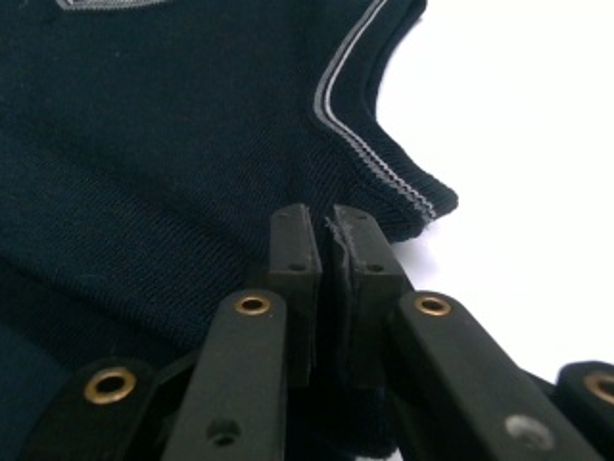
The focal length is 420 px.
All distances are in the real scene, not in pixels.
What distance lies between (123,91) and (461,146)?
163mm

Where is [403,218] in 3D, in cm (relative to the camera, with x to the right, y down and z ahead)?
(3.2, -0.4, 14.2)

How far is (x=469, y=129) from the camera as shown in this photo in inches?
8.11

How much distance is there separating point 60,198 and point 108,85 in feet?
0.235

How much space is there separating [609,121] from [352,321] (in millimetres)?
213

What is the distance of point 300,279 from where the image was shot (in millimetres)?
78

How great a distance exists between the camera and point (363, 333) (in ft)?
0.265

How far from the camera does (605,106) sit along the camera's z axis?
227 mm

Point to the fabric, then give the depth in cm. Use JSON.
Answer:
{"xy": [118, 123], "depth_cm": 18.2}

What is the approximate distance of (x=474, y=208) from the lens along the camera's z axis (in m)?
0.176

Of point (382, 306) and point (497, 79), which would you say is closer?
point (382, 306)

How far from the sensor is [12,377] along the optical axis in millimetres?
118

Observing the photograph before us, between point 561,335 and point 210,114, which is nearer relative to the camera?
point 561,335

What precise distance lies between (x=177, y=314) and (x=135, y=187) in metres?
0.064

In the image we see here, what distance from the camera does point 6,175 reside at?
0.160m

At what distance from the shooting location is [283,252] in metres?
0.085

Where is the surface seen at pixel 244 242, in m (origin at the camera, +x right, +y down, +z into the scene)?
(-0.021, 0.004, 0.140)

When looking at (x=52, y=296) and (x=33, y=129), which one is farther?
(x=33, y=129)
